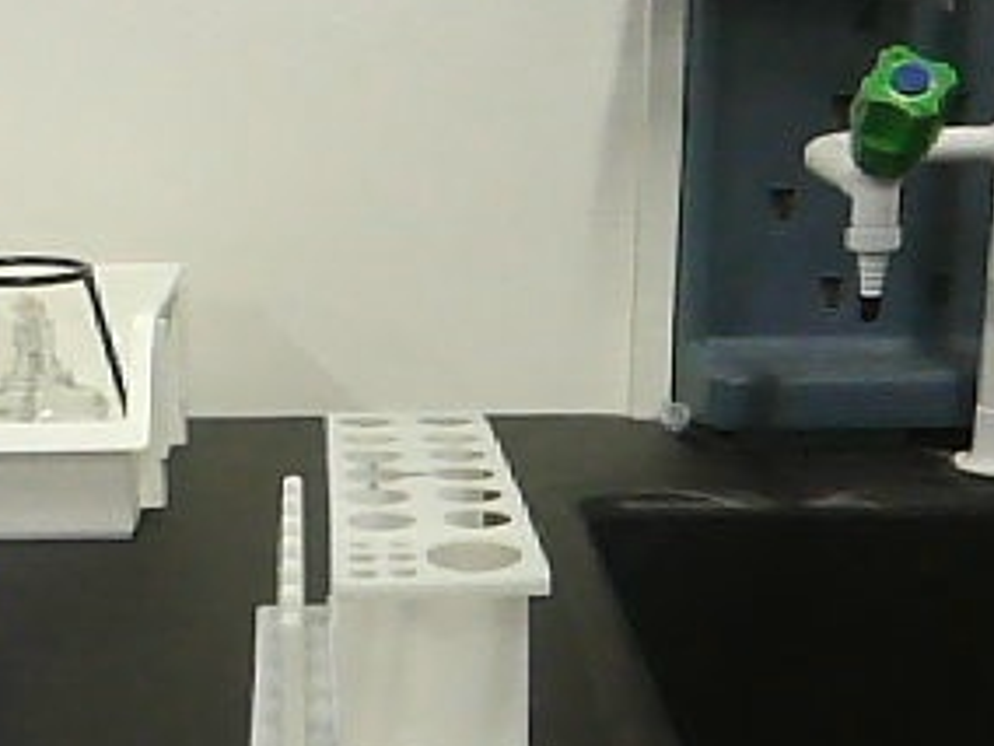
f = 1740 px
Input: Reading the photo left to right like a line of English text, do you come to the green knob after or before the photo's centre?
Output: after
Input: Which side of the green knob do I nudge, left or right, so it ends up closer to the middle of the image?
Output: right
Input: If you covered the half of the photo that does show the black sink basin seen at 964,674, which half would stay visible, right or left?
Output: left
